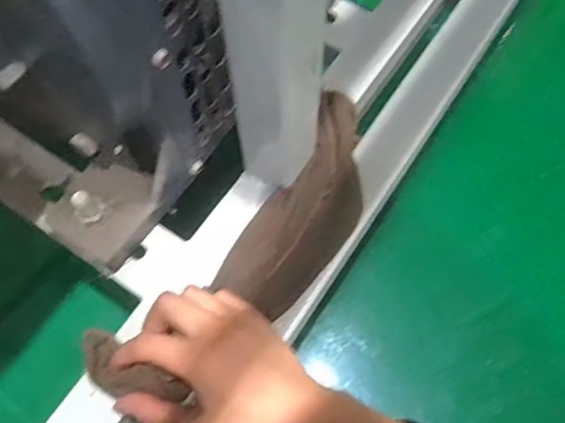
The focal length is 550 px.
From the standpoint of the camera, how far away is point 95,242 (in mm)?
380

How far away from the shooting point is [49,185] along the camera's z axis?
1.391ft

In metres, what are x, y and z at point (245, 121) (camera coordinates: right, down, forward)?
(-0.024, -0.059, 0.354)

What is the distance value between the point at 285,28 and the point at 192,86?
0.350ft

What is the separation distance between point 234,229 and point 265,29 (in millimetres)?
176

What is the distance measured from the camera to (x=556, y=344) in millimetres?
576

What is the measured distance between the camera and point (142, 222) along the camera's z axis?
38.8 cm

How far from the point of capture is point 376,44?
0.49m

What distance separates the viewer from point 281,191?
0.40m

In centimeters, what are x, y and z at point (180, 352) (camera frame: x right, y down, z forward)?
(-5.9, 8.3, 31.9)

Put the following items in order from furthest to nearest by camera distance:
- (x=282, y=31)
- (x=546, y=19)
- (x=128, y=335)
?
1. (x=546, y=19)
2. (x=128, y=335)
3. (x=282, y=31)

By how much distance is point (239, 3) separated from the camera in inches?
9.96

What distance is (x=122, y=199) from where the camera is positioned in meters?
0.38

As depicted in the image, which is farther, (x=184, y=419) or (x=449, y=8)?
(x=449, y=8)

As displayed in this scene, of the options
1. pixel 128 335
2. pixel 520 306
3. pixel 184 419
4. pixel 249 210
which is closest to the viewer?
pixel 184 419

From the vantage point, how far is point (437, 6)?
50.2cm

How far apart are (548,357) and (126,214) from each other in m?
0.47

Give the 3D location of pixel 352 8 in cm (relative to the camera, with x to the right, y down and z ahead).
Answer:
(6.3, -18.1, 48.7)

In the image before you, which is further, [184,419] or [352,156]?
[352,156]

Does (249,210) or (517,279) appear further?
(517,279)

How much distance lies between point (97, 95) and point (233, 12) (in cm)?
11.1

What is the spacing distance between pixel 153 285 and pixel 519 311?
409 millimetres

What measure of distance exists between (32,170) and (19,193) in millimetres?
21
